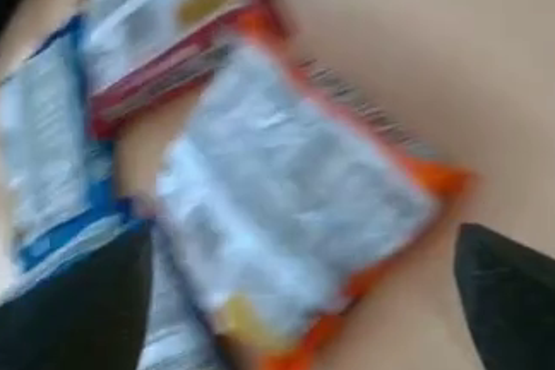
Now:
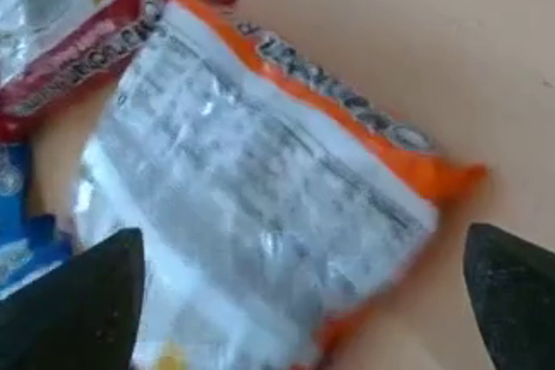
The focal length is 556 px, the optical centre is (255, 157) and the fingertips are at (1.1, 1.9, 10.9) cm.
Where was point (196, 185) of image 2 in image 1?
[259, 177]
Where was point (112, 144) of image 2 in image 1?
[194, 145]
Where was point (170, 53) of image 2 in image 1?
[241, 80]
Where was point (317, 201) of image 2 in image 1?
[348, 190]
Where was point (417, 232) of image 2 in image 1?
[421, 215]
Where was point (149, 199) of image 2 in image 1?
[224, 186]
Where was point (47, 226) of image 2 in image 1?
[130, 207]
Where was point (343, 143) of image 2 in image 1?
[370, 150]
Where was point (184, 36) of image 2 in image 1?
[252, 67]
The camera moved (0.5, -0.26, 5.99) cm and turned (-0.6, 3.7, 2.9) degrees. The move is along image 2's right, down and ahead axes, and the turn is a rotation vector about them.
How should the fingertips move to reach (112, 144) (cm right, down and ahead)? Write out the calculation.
In image 1: (194, 145)
Lens distortion: small
Without the rotation = (194, 145) rotated by (0.6, -3.7, -2.9) degrees = (157, 143)
Parallax in x = 157 - 112 = 45 px
Pixels from centre = 157 - 255 = -98 px
Depth = (focal length · move right - pixels from centre · move ahead) / parallax = (556 · 0.5 - (-98) · 5.99) / 45 = (278 - (-587.02)) / 45 = 865.02 / 45 = 19.2 cm
Right of the camera = (x - centre x) · depth / focal length = (112 - 255) · 19.2 / 556 = -4.9 cm
Down from the camera = (y - centre y) · depth / focal length = (144 - 157) · 19.2 / 556 = -0.4 cm
Offset = (right, down, depth) - fingertips = (-4.9, -0.4, 19.2) - (1.1, 1.9, 10.9) = (-6.0, -2.3, 8.3) cm
Would closing now pinch that exact spot? no
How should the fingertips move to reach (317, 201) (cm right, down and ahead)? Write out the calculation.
In image 1: (348, 190)
Lens distortion: small
Without the rotation = (348, 190) rotated by (0.6, -3.7, -2.9) degrees = (313, 180)
Parallax in y = 180 - 201 = -21 px
Pixels from centre = 180 - 157 = 23 px
Depth = (focal length · move down - pixels from centre · move ahead) / parallax = (556 · (-0.26) - 23 · 5.99) / (-21) = (-144.56 - 137.77) / (-21) = -282.33 / (-21) = 13.4 cm
Right of the camera = (x - centre x) · depth / focal length = (317 - 255) · 13.4 / 556 = 1.5 cm
Down from the camera = (y - centre y) · depth / focal length = (201 - 157) · 13.4 / 556 = 1.1 cm
Offset = (right, down, depth) - fingertips = (1.5, 1.1, 13.4) - (1.1, 1.9, 10.9) = (0.4, -0.8, 2.5) cm
Would closing now pinch that exact spot? no
